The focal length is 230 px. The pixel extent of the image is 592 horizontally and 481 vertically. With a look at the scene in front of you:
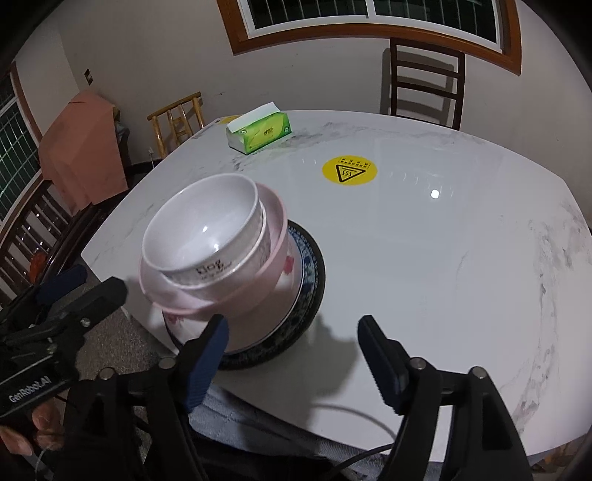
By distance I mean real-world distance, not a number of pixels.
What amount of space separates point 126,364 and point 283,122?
123.8 cm

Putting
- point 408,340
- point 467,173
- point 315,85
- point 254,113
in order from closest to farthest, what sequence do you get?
point 408,340 → point 467,173 → point 254,113 → point 315,85

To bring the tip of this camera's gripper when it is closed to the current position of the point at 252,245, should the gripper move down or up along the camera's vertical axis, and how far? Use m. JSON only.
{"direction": "up", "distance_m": 0.045}

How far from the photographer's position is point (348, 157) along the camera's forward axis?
0.401 metres

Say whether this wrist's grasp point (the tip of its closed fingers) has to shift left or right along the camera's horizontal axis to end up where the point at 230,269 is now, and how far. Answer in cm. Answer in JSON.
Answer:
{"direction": "left", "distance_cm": 4.6}

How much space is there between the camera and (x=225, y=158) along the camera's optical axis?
1.619 feet

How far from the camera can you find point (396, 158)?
0.376 metres

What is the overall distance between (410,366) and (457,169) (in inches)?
17.40

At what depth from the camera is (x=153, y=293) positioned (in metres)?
0.168

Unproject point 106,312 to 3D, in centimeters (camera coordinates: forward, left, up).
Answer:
(9.5, 10.6, -3.2)

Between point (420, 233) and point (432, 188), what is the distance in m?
0.113

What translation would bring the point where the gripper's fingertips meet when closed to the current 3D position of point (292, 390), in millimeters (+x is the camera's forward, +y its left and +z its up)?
(62, 1, -93)

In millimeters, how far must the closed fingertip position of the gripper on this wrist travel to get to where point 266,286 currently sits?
50

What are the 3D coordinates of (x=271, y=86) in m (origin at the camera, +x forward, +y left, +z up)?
(1.023, 0.116, 0.959)

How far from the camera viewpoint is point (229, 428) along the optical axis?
192 mm

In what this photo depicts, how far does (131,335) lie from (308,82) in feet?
5.355

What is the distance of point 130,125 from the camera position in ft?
5.089

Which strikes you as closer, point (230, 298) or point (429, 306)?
point (230, 298)

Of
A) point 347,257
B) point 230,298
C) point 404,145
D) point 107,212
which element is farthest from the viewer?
point 107,212

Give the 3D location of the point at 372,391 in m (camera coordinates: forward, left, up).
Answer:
(0.176, -0.075, -0.126)

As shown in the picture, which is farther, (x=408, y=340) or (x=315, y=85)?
(x=315, y=85)

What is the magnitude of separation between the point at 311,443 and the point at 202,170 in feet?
1.812

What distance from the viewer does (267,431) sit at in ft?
0.613

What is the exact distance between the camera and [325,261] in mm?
271

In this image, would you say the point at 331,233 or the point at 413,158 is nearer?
the point at 331,233

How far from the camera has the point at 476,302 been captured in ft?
0.646

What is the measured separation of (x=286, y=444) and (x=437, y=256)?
0.278 meters
